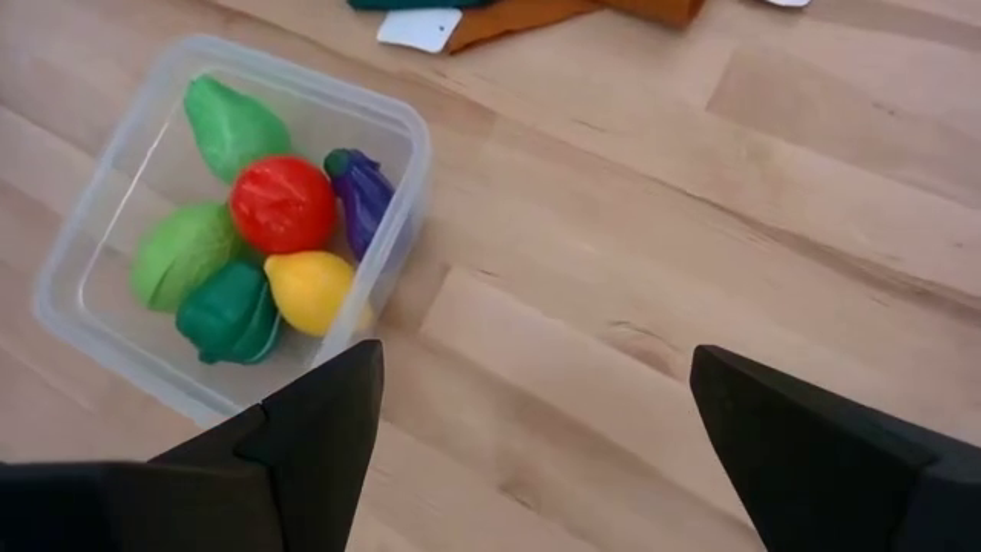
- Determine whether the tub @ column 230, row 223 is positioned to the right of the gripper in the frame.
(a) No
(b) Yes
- a
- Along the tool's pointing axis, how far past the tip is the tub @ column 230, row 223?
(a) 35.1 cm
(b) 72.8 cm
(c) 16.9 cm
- c
